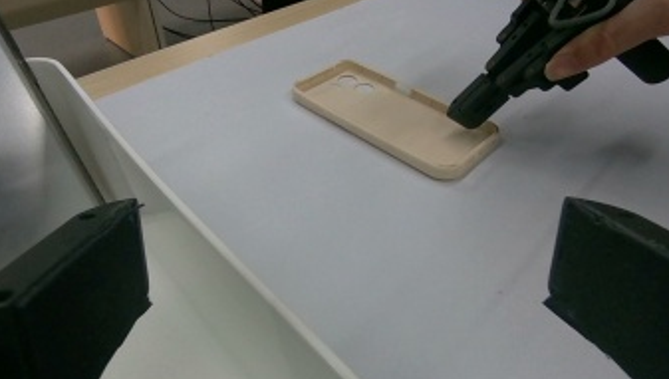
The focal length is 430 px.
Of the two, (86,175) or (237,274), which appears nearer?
(237,274)

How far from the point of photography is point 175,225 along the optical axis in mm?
169

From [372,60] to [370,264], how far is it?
0.858 feet

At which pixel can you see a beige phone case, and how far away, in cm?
[390, 118], 36.6 cm

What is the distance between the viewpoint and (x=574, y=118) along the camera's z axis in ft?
1.231

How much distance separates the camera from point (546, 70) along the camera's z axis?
28.2cm

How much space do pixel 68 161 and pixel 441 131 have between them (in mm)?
268

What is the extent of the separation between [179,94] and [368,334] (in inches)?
11.09

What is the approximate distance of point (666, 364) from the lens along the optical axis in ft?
0.233

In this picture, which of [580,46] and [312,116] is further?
[312,116]

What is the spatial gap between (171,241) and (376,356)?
0.366 feet

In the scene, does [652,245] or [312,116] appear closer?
[652,245]

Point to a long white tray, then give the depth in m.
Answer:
(221,292), 0.161 m

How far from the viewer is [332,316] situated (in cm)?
22.7

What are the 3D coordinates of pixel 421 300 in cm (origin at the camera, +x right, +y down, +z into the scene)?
(4.7, 6.0, 23.6)

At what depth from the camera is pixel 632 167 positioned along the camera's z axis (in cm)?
32.9

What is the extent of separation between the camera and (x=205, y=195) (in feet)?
0.952

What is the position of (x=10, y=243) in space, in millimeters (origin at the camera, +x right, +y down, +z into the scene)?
(-179, 30, 229)

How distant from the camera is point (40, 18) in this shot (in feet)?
4.442
